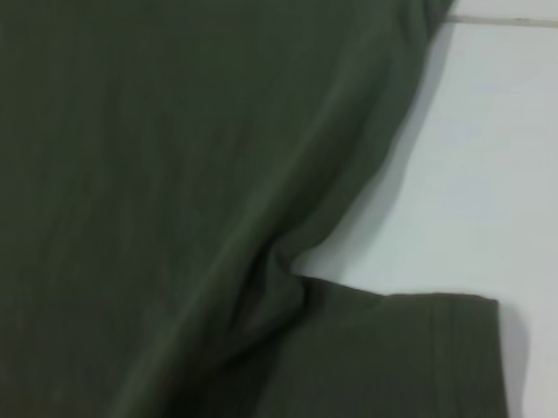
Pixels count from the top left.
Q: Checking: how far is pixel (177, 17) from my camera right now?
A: The depth is 14.2 in.
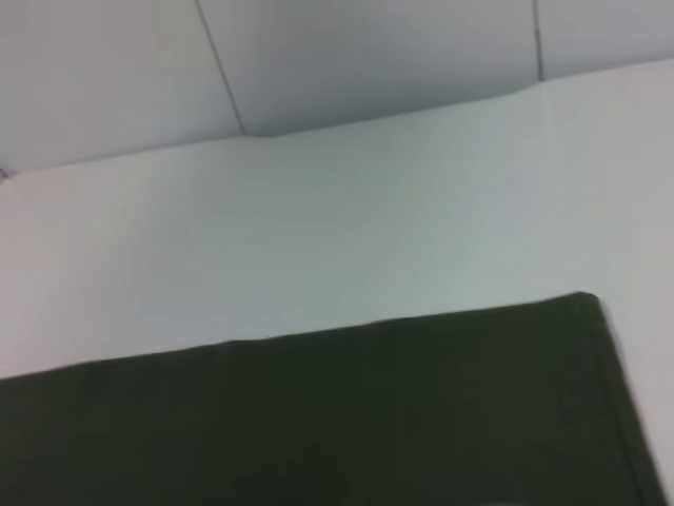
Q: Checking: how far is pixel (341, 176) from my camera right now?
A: The depth is 27.5 in.
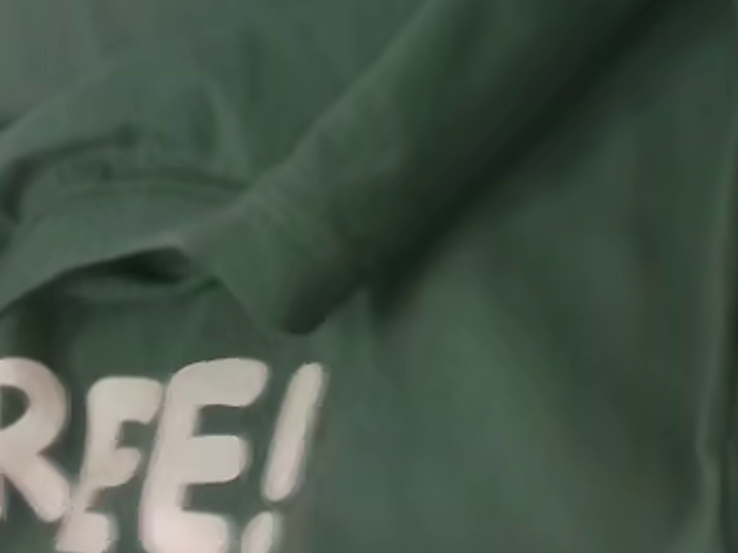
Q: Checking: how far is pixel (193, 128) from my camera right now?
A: The depth is 14.9 in.
